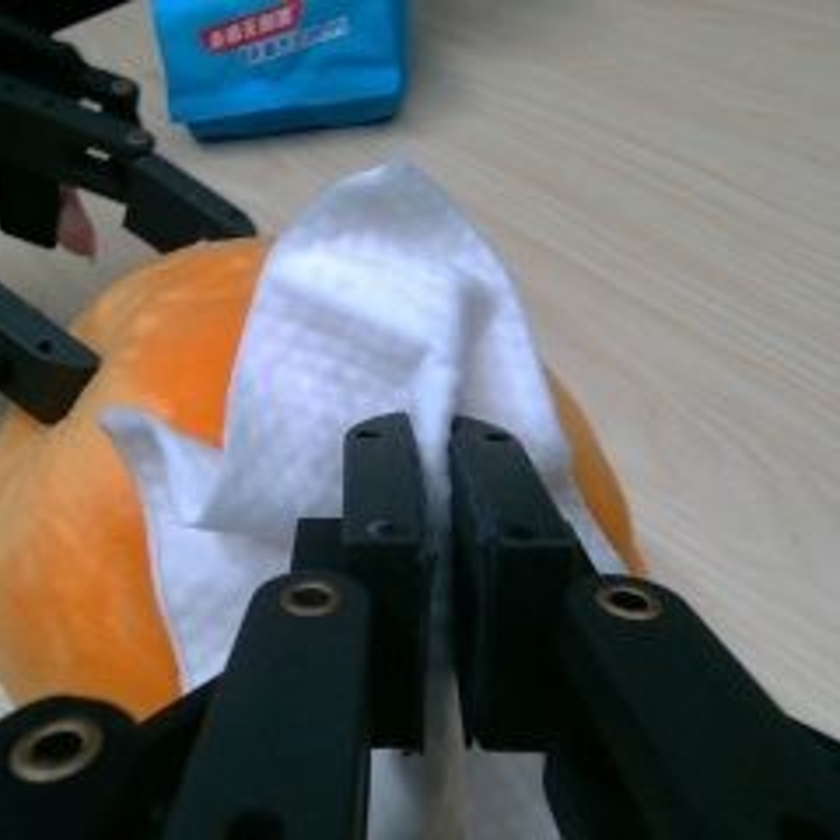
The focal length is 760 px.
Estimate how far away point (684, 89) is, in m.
0.351
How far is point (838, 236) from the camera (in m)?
0.273
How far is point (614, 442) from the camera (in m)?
0.228
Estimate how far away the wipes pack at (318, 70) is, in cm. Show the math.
Real size ≈ 10.8 cm
Opposite edges: (166, 70), (404, 70)
Apparent size = 404 − 166 = 238 px
Depth = focal length × real size / apparent size = 760 × 10.8 / 238 = 34.5 cm
